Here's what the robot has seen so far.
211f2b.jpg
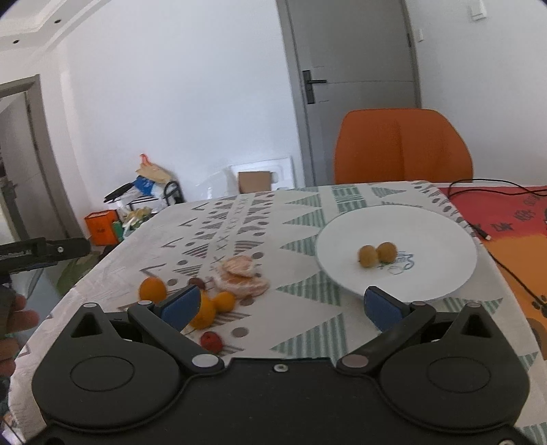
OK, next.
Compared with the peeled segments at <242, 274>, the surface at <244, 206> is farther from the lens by 25.0 centimeters.
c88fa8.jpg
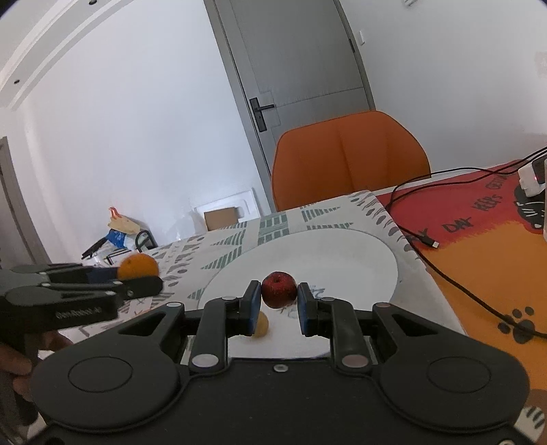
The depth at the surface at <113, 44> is 128.6 centimeters.
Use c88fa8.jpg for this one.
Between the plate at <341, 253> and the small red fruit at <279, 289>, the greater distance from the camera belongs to the plate.
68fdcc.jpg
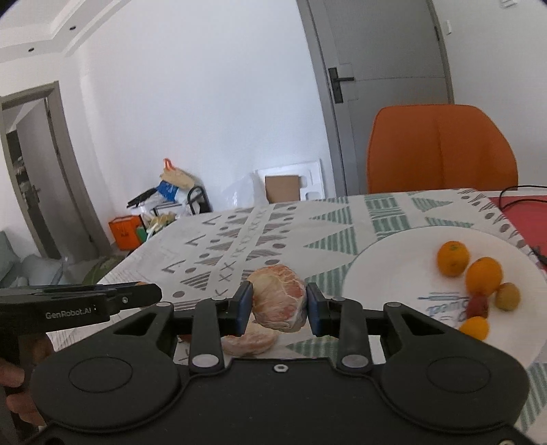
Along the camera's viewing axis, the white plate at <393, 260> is 24.6 centimeters out.
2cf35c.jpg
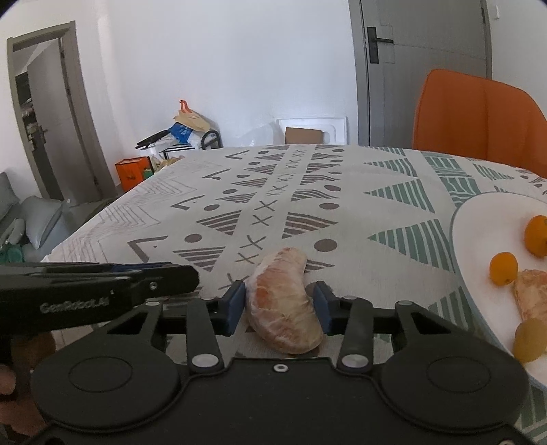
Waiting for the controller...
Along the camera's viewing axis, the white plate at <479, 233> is 15.4 centimeters out.
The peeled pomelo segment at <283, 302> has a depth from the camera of 12.0 centimeters.
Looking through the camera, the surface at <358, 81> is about 128.7 centimeters away.
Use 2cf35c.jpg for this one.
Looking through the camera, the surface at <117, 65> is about 163.0 centimeters away.
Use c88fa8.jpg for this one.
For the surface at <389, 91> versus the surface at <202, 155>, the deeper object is the surface at <202, 155>.
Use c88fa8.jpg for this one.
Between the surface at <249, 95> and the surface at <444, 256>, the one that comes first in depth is the surface at <444, 256>.
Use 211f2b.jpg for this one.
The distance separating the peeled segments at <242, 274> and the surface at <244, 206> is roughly 27.3 centimeters.
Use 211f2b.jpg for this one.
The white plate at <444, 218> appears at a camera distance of 30.8 centimeters.
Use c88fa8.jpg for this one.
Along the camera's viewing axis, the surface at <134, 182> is 173.1 centimeters out.
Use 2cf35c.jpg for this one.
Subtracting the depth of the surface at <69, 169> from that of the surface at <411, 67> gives -97.9 centimeters.
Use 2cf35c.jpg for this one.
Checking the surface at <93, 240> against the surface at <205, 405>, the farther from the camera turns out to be the surface at <93, 240>.
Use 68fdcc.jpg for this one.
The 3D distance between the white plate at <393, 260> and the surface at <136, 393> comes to 25.4 centimeters.
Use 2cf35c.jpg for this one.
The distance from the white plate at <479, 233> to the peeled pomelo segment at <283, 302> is 15.9 centimeters.
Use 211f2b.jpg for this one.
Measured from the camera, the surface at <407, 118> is 72.2 centimeters away.
